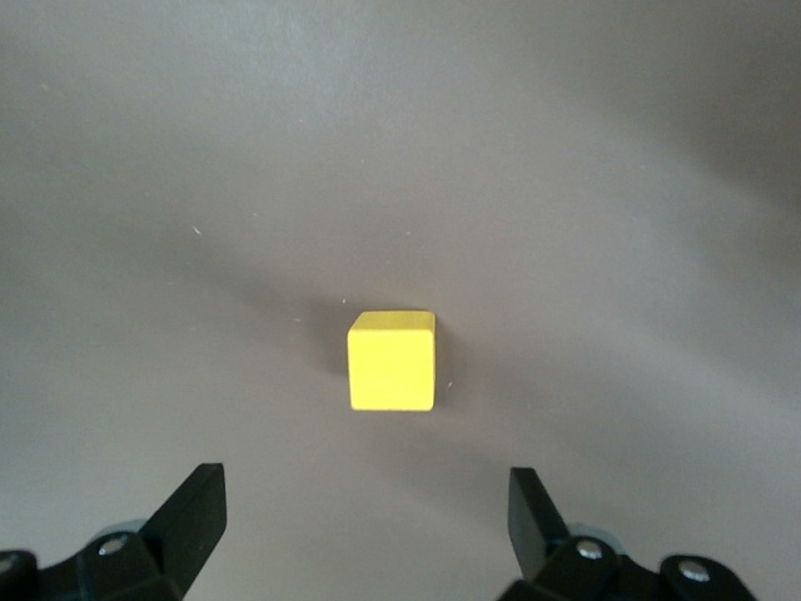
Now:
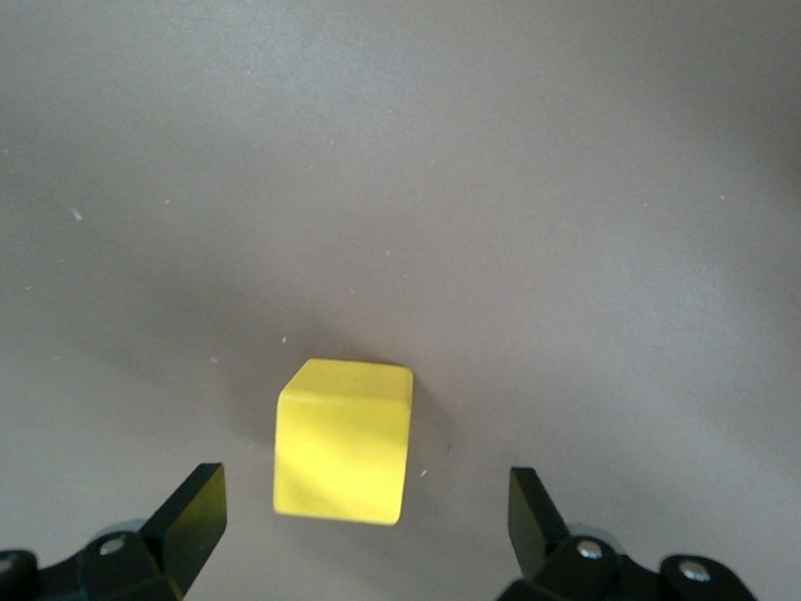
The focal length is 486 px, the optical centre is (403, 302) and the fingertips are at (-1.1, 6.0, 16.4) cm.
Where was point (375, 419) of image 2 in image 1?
[410, 343]
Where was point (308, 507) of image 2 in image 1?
[372, 404]
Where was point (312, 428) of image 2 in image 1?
[370, 353]
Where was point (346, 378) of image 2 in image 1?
[389, 320]
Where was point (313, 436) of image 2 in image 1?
[371, 358]
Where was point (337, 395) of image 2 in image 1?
[384, 330]
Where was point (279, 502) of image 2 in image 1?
[354, 402]
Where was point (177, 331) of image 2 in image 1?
[270, 302]
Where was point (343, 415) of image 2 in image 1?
[389, 342]
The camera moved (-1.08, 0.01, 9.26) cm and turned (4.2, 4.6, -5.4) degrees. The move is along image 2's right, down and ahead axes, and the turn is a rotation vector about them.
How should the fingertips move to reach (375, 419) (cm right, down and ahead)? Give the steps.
In image 1: (410, 343)
Lens distortion: small
Without the rotation = (410, 343) rotated by (-4.2, -4.6, 5.4) degrees = (365, 378)
Shift in y = 378 - 419 = -41 px
Pixels from centre = 378 - 302 = 76 px
Depth = (focal length * move down - pixels from centre * move ahead) / shift = (486 * 0.01 - 76 * 9.26) / (-41) = (4.86 - 703.76) / (-41) = -698.9 / (-41) = 17.0 cm
Right of the camera = (x - centre x) * depth / focal length = (375 - 403) * 17.0 / 486 = -1.0 cm
Down from the camera = (y - centre y) * depth / focal length = (419 - 302) * 17.0 / 486 = 4.1 cm
Offset = (right, down, depth) - fingertips = (-1.0, 4.1, 17.0) - (-1.1, 6.0, 16.4) = (0.1, -1.9, 0.6) cm
Is that point where the fingertips would close? maybe
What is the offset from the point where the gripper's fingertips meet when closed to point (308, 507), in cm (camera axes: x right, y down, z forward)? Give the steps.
In image 1: (372, 404)
Lens distortion: small
Without the rotation = (372, 404) rotated by (-4.2, -4.6, 5.4) degrees = (320, 438)
Shift in y = 438 - 507 = -69 px
Pixels from centre = 438 - 302 = 136 px
Depth = (focal length * move down - pixels from centre * move ahead) / shift = (486 * 0.01 - 136 * 9.26) / (-69) = (4.86 - 1259.36) / (-69) = -1254.5 / (-69) = 18.2 cm
Right of the camera = (x - centre x) * depth / focal length = (308 - 403) * 18.2 / 486 = -3.6 cm
Down from the camera = (y - centre y) * depth / focal length = (507 - 302) * 18.2 / 486 = 7.7 cm
Offset = (right, down, depth) - fingertips = (-3.6, 7.7, 18.2) - (-1.1, 6.0, 16.4) = (-2.5, 1.7, 1.8) cm
Is that point where the fingertips would close? no
